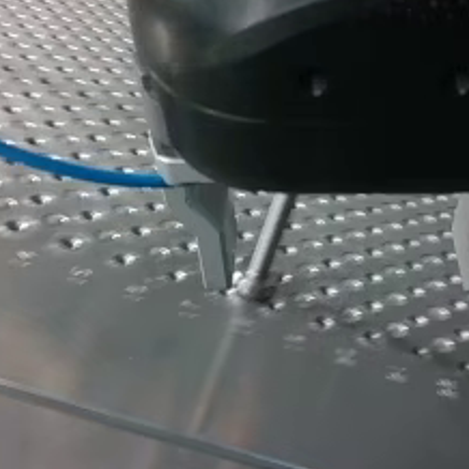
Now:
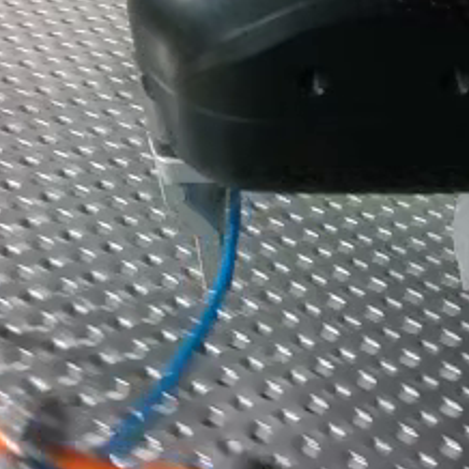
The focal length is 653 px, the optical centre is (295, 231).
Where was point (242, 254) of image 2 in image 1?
hidden
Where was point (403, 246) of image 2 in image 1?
hidden
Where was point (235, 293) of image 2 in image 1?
hidden
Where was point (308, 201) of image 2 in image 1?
hidden
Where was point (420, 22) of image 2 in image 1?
on the gripper
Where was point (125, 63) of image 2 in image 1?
out of view
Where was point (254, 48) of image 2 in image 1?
on the gripper
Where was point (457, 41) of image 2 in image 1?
on the gripper
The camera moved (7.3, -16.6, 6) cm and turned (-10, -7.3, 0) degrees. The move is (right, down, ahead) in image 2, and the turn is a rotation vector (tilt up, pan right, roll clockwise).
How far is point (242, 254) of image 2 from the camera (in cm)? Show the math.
In image 1: hidden, so can't triangulate
Depth ≈ 33.5 cm
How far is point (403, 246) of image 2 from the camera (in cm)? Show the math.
In image 1: hidden, so can't triangulate
Depth ≈ 36.9 cm
